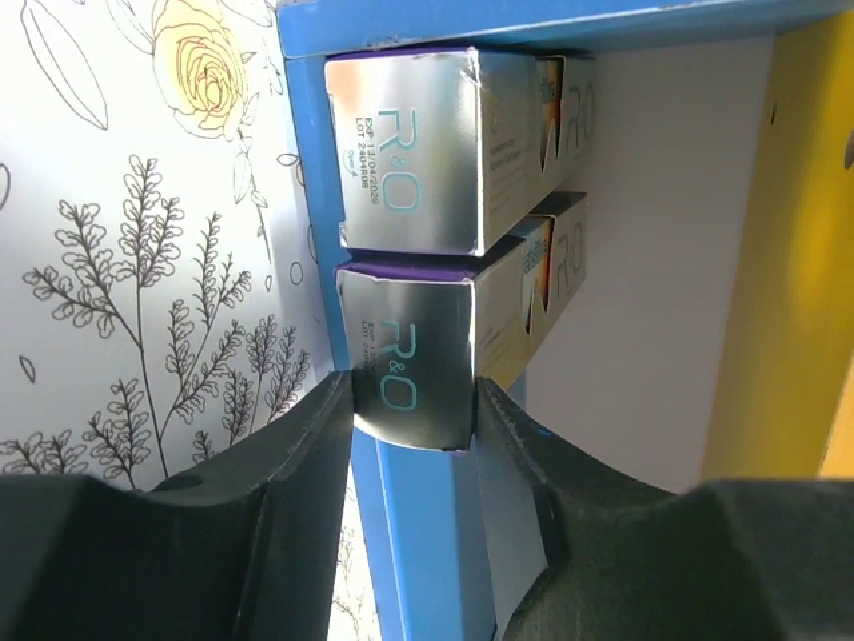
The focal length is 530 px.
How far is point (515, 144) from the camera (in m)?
0.143
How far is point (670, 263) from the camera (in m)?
0.291
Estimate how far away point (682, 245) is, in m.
0.284
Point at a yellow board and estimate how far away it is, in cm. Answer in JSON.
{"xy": [790, 330], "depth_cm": 16.4}
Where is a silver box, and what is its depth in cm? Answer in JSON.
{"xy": [455, 139], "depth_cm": 11.9}
